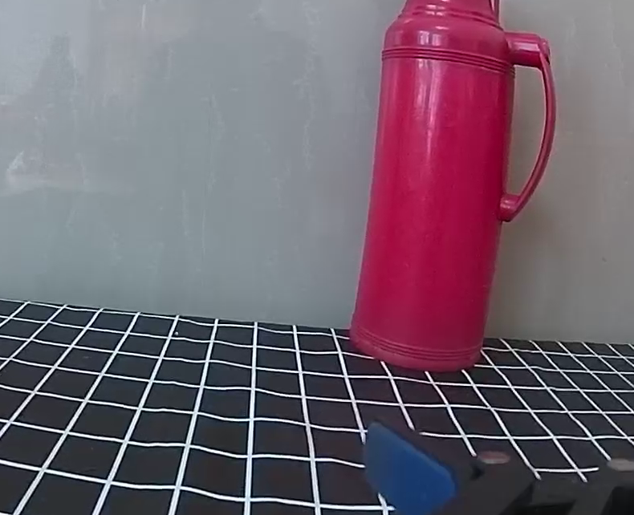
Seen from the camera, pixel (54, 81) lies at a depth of 55.3 cm.
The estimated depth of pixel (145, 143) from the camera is 57.7 cm.
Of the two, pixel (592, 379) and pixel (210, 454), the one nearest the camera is pixel (210, 454).
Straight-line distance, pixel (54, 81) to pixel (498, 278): 51.9 cm.
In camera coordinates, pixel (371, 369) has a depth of 51.6 cm.
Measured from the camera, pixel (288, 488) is 32.1 cm away.
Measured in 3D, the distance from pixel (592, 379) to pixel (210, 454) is 39.8 cm.
